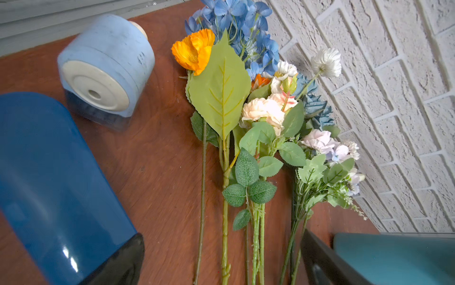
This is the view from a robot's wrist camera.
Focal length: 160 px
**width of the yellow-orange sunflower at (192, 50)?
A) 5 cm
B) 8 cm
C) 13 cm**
A

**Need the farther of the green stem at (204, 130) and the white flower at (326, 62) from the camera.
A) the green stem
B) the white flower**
B

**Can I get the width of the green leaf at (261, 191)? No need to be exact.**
3 cm

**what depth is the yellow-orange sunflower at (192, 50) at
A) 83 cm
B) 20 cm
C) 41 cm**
B

